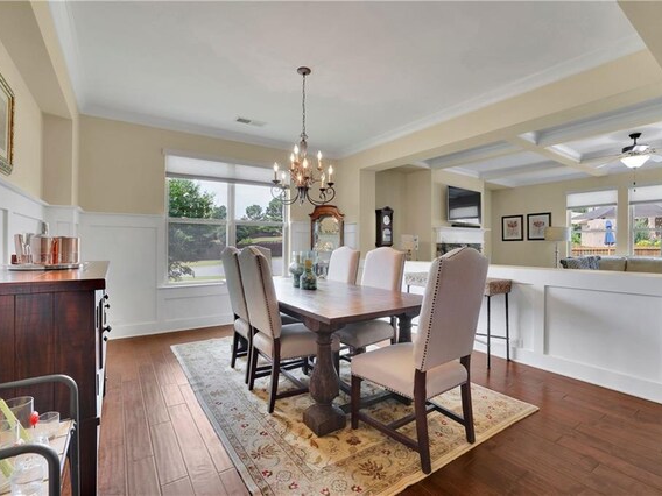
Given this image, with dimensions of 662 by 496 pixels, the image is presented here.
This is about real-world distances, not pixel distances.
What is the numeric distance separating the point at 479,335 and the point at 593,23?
280 cm

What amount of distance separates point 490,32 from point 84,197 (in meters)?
4.28

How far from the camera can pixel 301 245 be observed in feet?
17.3

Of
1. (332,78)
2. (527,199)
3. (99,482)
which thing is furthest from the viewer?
(527,199)

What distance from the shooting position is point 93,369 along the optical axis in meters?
1.38

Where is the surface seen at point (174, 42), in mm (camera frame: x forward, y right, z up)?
(2594, -1186, 1561)

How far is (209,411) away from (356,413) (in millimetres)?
1006

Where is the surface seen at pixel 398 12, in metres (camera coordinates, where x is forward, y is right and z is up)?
(2.21, 0.44, 1.55)

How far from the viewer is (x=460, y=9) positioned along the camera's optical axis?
2.18m

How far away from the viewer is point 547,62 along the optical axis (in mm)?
2722

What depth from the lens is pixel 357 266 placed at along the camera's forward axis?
347cm

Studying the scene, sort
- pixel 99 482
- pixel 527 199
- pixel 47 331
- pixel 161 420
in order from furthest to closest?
pixel 527 199 > pixel 161 420 > pixel 99 482 > pixel 47 331

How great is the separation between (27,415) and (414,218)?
5.72m

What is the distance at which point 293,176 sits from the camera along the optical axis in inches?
118

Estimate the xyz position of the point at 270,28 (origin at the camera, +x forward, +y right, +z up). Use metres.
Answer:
(2.40, -0.42, 1.55)

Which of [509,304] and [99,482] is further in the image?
[509,304]

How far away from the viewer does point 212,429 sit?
6.87 ft

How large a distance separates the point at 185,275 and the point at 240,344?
1688 mm

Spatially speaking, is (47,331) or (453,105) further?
(453,105)

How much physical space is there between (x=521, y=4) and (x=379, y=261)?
83.5 inches

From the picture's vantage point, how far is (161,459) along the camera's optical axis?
181cm

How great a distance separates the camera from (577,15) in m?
2.18
